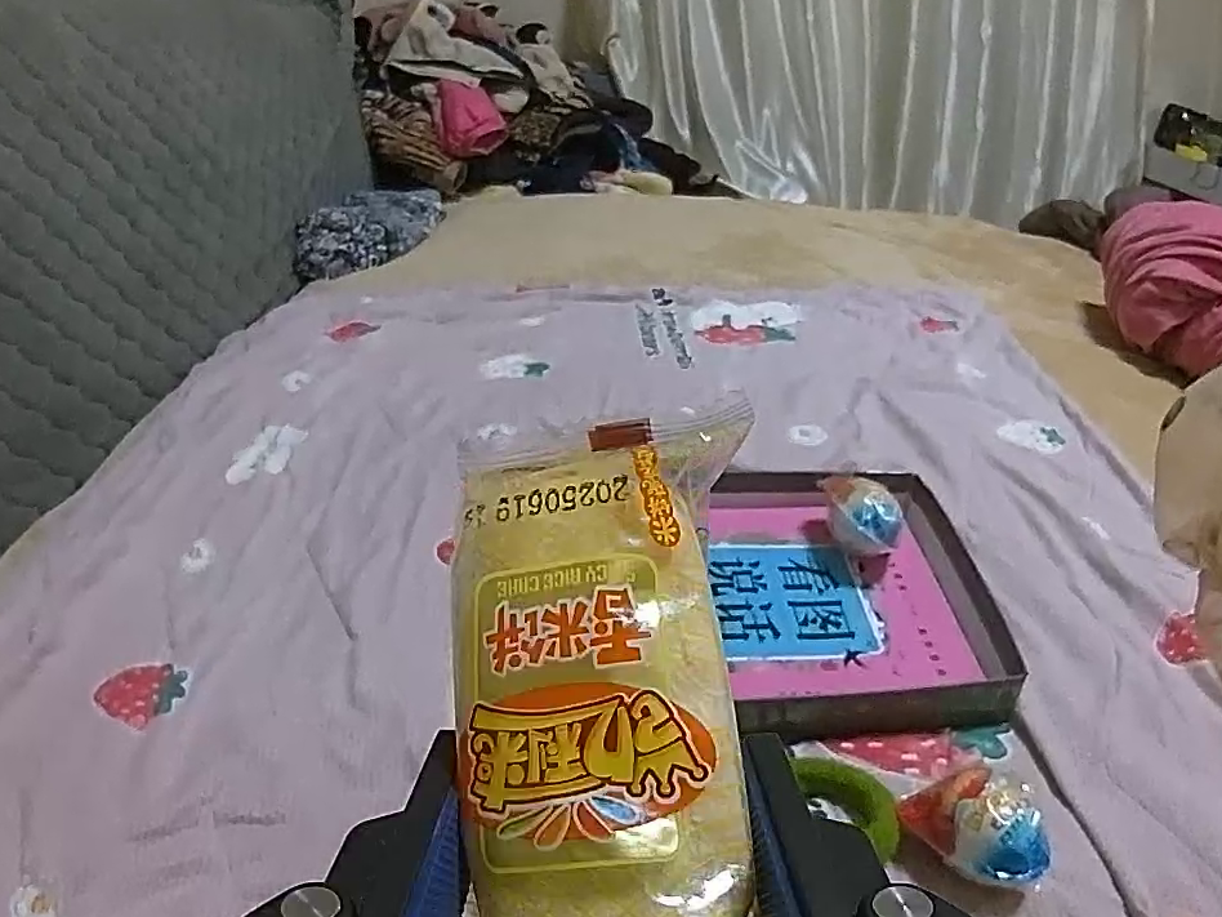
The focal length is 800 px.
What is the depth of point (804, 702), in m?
0.42
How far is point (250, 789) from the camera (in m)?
0.38
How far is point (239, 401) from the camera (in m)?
0.75
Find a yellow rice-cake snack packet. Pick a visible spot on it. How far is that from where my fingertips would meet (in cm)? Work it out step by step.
Where the fingertips would meet: at (614, 755), depth ≈ 13.1 cm
Yellow rice-cake snack packet: at (602, 801), depth ≈ 9.8 cm
Forward = object depth - fingertip depth = 9.8 - 13.1 = -3.3 cm
Right of the fingertips ≈ -0.1 cm
Down from the fingertips ≈ -0.3 cm
Total distance = √(forward² + right² + down²) = √((-3.3)² + (-0.1)² + (-0.3)²) = 3.3 cm
